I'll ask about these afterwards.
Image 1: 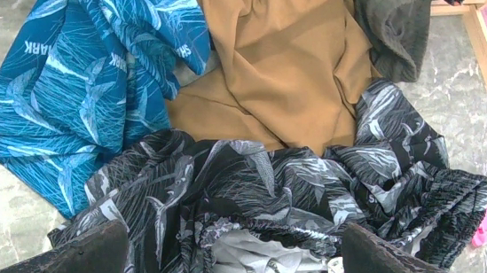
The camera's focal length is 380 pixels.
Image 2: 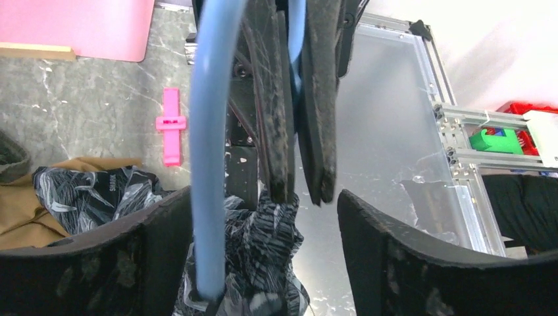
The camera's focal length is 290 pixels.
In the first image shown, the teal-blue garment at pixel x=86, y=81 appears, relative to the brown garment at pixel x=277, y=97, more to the left.
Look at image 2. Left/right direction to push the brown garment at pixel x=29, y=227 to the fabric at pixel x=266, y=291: right.
